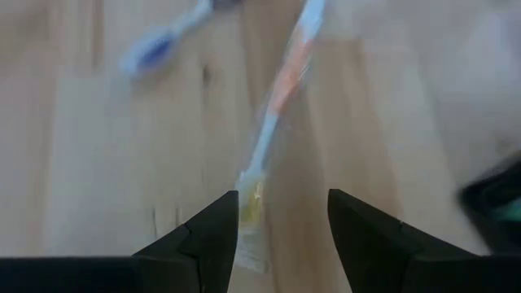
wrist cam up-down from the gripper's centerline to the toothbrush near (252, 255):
0.035 m down.
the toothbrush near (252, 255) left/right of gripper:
Left.
